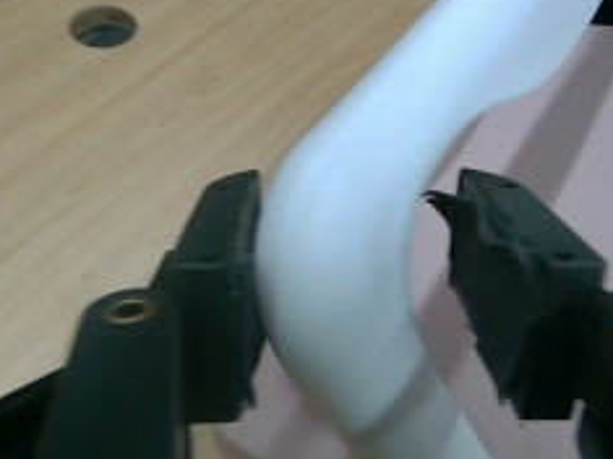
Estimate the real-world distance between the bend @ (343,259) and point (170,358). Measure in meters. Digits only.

0.03

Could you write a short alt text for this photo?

A smooth, curved white object sits between two dark gripper jaws, with a wood-grain surface behind.

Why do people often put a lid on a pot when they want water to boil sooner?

The lid traps heat and steam, so the water warms up faster.

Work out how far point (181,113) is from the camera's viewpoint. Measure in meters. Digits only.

0.39

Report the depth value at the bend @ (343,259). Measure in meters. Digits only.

0.09

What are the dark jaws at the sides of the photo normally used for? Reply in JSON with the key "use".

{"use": "gripping and holding objects"}

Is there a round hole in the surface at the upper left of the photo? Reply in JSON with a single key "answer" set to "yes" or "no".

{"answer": "yes"}

